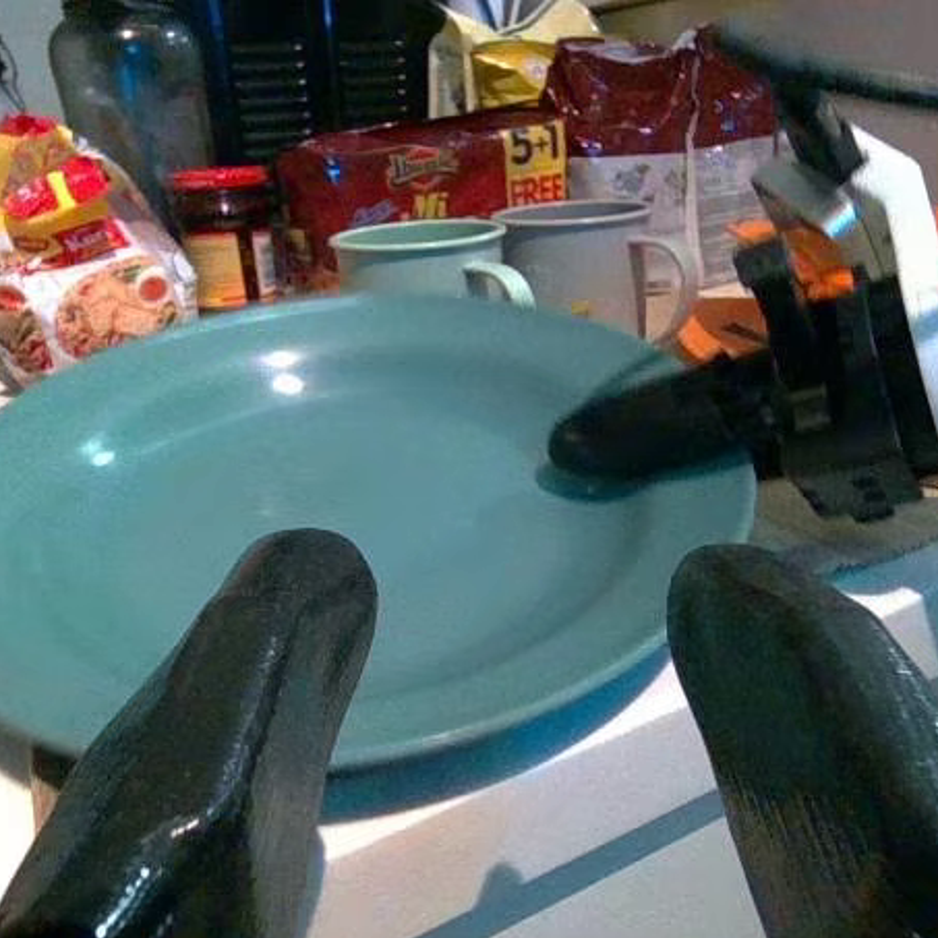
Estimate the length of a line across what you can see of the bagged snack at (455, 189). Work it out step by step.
True size ≈ 17.7 cm
Opposite edges: (288, 217), (564, 171)
Apparent size = √((564 - 288)² + (217 - 171)²) = 280 px
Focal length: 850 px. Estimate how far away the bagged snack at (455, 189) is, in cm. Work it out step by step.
Distance from the camera = focal length × true size / apparent size = 850 × 17.7 / 280 = 53.7 cm
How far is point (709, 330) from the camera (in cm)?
44.0
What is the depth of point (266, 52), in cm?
60.8
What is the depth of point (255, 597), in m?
0.081
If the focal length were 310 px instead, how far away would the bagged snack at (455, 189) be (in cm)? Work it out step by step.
Distance from the camera = focal length × true size / apparent size = 310 × 17.7 / 280 = 19.6 cm
